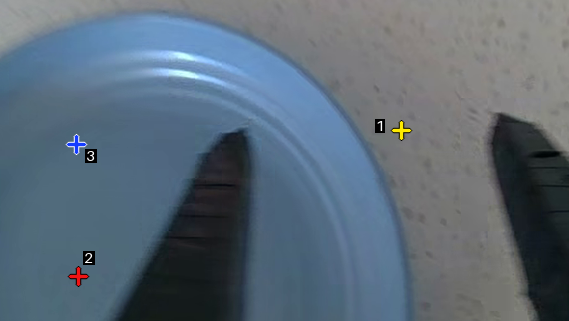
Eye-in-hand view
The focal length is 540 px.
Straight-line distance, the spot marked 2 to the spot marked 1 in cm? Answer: 12.8 cm
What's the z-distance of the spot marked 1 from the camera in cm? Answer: 18.6 cm
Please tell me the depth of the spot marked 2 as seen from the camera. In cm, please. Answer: 20.2 cm
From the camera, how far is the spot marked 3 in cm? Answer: 21.0 cm
